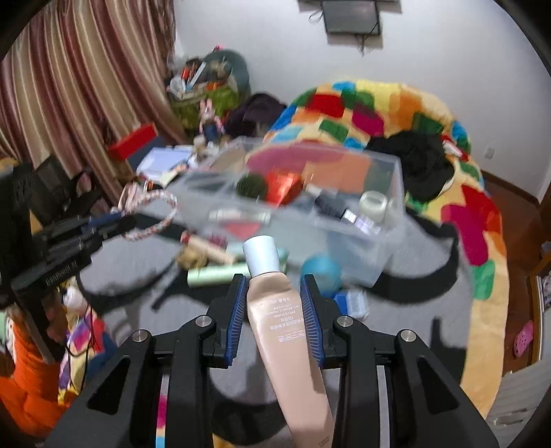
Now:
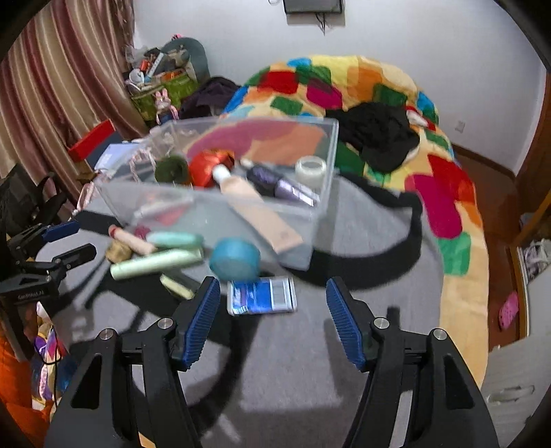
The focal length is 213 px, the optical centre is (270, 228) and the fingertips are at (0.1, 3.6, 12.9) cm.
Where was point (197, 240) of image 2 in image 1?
[285, 255]
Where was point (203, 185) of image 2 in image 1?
[277, 204]
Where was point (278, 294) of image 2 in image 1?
[354, 305]
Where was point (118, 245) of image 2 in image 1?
[193, 252]
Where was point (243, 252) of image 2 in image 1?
[330, 269]
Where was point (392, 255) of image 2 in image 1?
[435, 278]
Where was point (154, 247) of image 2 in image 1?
[235, 258]
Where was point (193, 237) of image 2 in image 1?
[282, 251]
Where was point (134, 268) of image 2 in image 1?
[215, 276]
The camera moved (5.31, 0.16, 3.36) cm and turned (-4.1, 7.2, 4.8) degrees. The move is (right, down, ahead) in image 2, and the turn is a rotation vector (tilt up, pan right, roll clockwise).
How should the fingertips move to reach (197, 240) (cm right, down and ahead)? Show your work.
In image 1: (285, 255)
Lens distortion: small
Without the rotation = (285, 255) rotated by (4.1, -7.2, -4.8) degrees = (260, 239)
Disparity in x = 260 - 197 = 63 px
Pixels from centre = 260 - 270 = -10 px
Depth = (focal length × move right - pixels from centre × move ahead) / disparity = (213 × 5.31 - (-10) × 3.36) / 63 = (1131.03 - (-33.6)) / 63 = 1164.63 / 63 = 18.5 cm
Right of the camera ≈ -6.6 cm
Down from the camera ≈ 1.1 cm
Offset = (right, down, depth) - fingertips = (-6.6, 1.1, 18.5) - (0.1, 3.6, 12.9) = (-6.7, -2.5, 5.6) cm
Between the fingers? no
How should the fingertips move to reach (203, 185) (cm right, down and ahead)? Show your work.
In image 1: (277, 204)
Lens distortion: too large to triangulate
Depth ≈ 25.4 cm
Right of the camera ≈ -8.4 cm
Down from the camera ≈ -5.4 cm
Offset = (right, down, depth) - fingertips = (-8.4, -5.4, 25.4) - (0.1, 3.6, 12.9) = (-8.5, -9.0, 12.5) cm
Between the fingers? no
